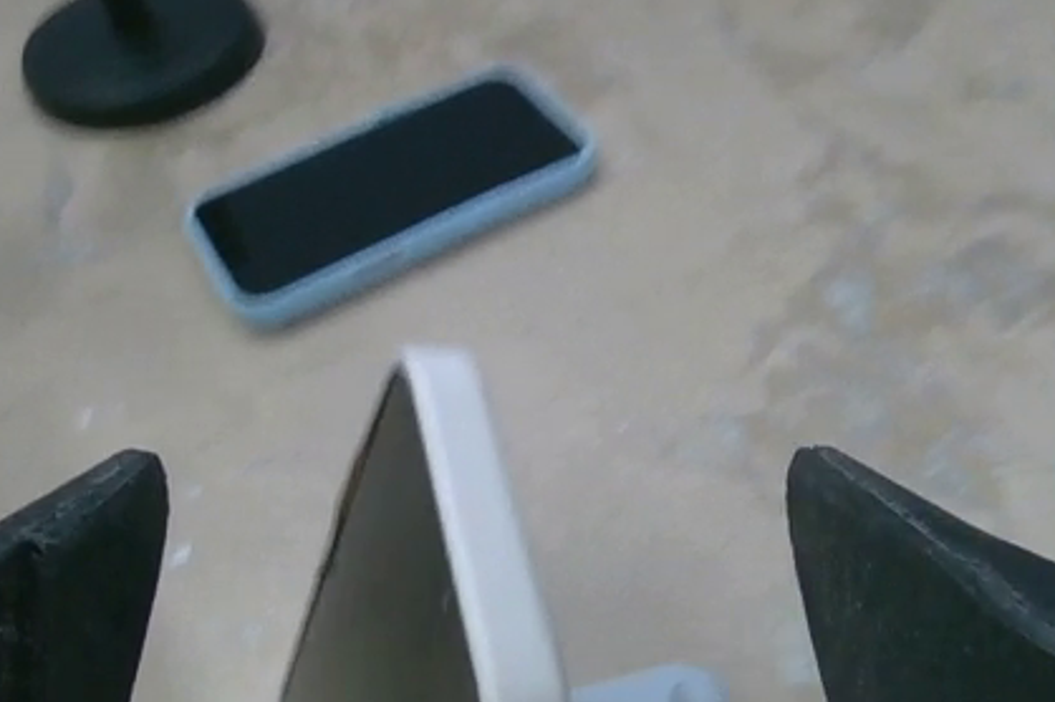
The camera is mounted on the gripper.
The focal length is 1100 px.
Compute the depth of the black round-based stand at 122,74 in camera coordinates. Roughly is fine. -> approximately 48 cm
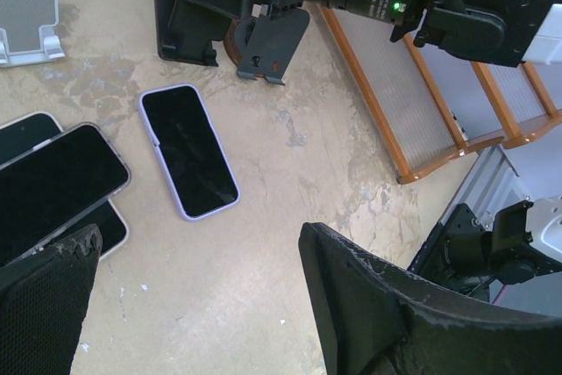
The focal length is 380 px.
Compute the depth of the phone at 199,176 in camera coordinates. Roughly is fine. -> approximately 42 cm
